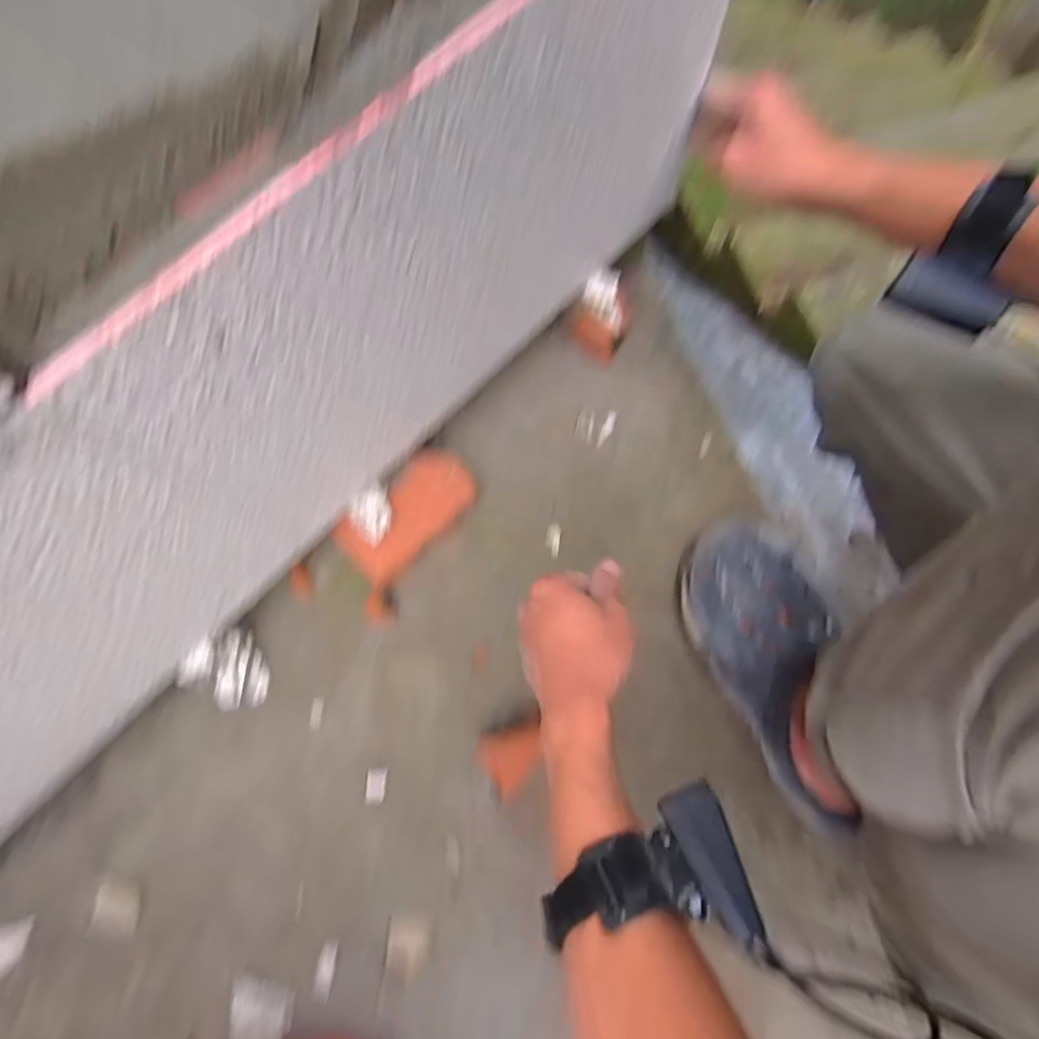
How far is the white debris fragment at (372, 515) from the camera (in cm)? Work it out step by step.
Edge pixels: (357, 496), (387, 531)
True size ≈ 4.3 cm
Size in pixels = √((387 - 357)² + (531 - 496)²) = 46 px
Focal length ≈ 590 px
Distance = focal length × true size / size in pixels = 590 × 4.3 / 46 = 55.2 cm
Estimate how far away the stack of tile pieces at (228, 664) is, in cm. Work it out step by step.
Edge pixels: (176, 675), (270, 674)
True size ≈ 8.6 cm
Size in pixels = √((270 - 176)² + (675 - 674)²) = 94 px
Distance = focal length × true size / size in pixels = 590 × 8.6 / 94 = 54.0 cm
